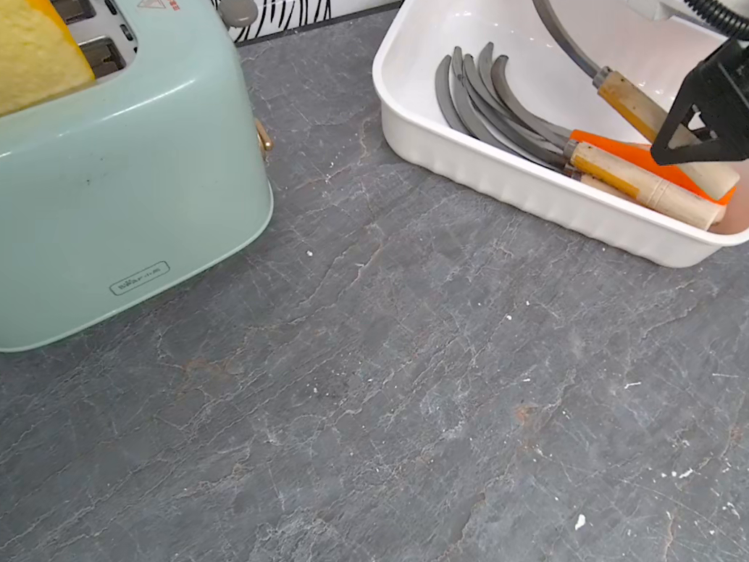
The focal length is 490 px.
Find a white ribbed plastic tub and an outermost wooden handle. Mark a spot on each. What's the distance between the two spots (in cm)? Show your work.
White ribbed plastic tub: pixel (465, 6), depth ≈ 53.4 cm
Outermost wooden handle: pixel (639, 184), depth ≈ 41.3 cm
Offset across the image ≈ 25.4 cm
Depth offset = 53.4 − 41.3 = 12.1 cm
Distance = √(offset across the image² + depth offset²) = √(25.4² + 12.1²) = 28.1 cm
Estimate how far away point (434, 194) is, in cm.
45.6
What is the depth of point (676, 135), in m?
0.37
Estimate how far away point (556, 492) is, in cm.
36.4
